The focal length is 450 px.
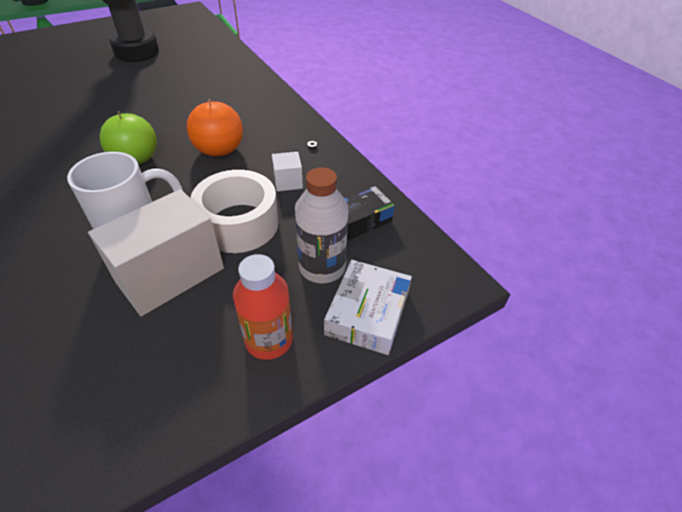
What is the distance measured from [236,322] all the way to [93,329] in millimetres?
148

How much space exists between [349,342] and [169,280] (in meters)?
0.20

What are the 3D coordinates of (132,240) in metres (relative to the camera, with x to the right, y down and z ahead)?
(-0.208, -0.016, 0.448)

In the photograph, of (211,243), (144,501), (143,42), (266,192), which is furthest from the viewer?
(143,42)

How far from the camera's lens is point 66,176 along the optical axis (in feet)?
2.11

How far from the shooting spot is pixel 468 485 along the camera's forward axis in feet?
3.48

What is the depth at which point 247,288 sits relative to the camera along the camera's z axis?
38.7 centimetres

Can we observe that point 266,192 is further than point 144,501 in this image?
Yes

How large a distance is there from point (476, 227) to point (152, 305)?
1.38 m

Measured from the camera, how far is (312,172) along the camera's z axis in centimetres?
44.7

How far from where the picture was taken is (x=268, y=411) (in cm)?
41.7

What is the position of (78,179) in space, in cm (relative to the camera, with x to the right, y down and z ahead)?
(-28.2, -8.2, 48.3)

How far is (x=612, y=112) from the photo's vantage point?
2.24m

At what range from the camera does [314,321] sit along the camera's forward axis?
486 mm

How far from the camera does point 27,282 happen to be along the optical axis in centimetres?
51.2

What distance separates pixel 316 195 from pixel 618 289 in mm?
1399

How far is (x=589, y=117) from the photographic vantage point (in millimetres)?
2200

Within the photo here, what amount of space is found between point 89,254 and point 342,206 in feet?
1.05

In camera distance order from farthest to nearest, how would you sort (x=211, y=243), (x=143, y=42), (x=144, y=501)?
(x=143, y=42)
(x=211, y=243)
(x=144, y=501)

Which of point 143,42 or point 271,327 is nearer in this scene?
point 271,327

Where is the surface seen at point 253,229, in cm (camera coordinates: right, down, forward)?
(-10.4, -3.1, 53.3)

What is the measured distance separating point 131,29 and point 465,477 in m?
1.21
